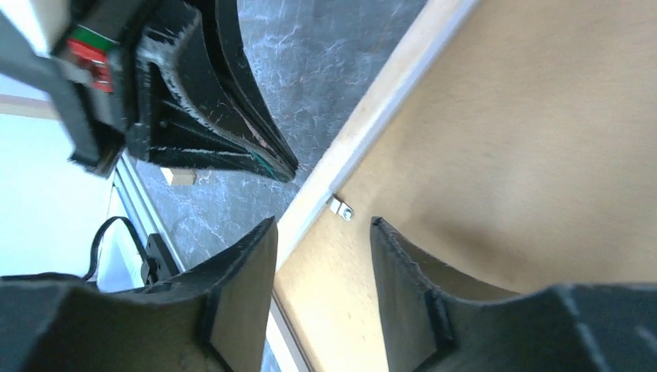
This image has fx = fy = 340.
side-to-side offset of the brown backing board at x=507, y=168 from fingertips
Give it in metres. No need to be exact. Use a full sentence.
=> To be in line with the brown backing board at x=507, y=168, the fingertips should slide 0.07 metres right.
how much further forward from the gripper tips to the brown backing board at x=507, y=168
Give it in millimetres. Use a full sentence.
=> The gripper's remaining advance to be level with the brown backing board at x=507, y=168 is 6 millimetres.
